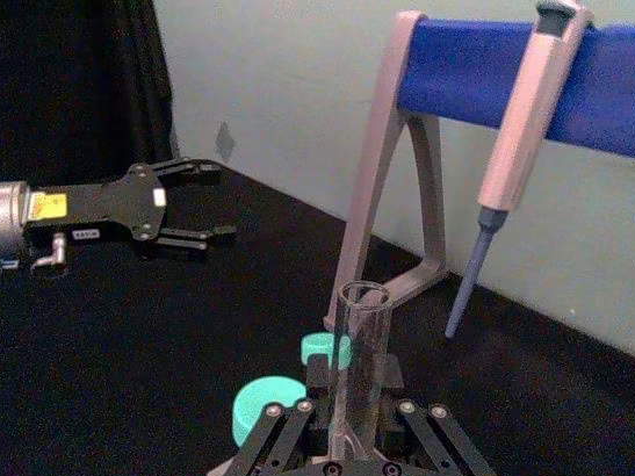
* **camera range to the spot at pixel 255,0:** 25 inches
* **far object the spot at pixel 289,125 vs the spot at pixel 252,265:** the spot at pixel 289,125
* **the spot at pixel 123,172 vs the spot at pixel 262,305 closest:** the spot at pixel 262,305
